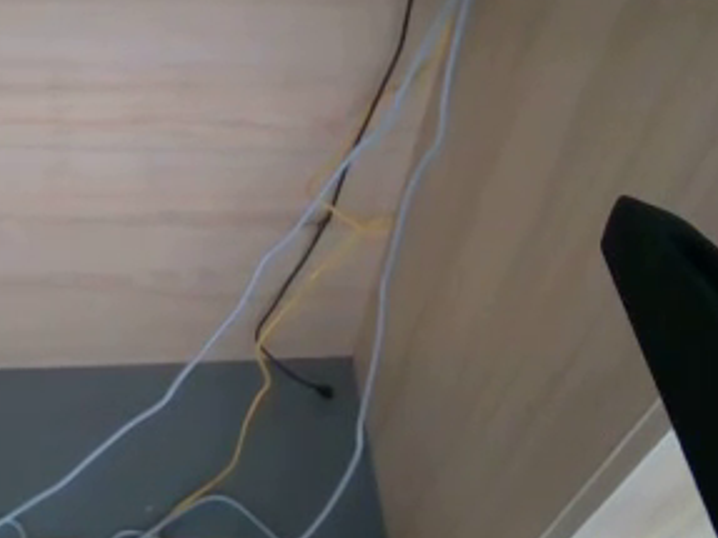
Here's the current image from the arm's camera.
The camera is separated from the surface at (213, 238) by 1.020 m.
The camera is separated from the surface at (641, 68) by 0.570 m.
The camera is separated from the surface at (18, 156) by 0.874 m.
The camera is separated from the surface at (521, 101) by 0.720 m.
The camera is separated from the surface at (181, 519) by 1.063 m.
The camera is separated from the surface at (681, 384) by 0.118 m.
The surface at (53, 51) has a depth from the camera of 0.789 m.
